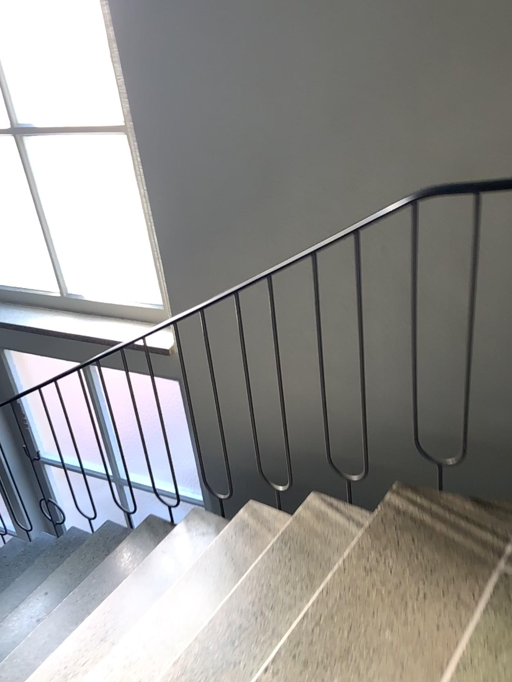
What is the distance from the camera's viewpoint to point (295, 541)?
2057mm

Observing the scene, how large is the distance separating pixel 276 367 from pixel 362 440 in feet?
2.13

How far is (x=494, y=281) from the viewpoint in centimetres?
203

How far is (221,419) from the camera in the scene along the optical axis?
2.82 m

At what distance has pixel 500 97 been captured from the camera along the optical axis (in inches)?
70.0

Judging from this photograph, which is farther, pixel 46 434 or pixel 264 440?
pixel 46 434

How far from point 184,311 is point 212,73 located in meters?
0.87

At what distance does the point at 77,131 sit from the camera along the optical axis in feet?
9.20

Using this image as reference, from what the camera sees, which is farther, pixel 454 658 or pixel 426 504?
pixel 426 504

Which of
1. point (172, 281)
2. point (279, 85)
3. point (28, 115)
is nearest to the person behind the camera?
point (279, 85)

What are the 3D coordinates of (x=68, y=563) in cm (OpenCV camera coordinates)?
(-88, 104, 306)

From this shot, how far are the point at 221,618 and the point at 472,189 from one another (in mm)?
1436

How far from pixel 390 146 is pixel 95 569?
6.80ft

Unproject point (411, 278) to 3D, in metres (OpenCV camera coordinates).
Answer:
(0.51, -0.21, 2.15)

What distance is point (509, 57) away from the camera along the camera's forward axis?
5.65ft

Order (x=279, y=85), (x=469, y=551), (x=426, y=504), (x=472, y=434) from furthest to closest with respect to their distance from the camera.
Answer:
(x=472, y=434), (x=279, y=85), (x=426, y=504), (x=469, y=551)

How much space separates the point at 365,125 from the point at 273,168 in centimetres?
35

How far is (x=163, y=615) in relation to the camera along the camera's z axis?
2085mm

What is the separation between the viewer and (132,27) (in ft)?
7.13

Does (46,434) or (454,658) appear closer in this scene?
(454,658)

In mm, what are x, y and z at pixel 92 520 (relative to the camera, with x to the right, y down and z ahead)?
(-902, 991, 3613)

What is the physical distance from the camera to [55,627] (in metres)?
2.49

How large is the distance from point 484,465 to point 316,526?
72 cm
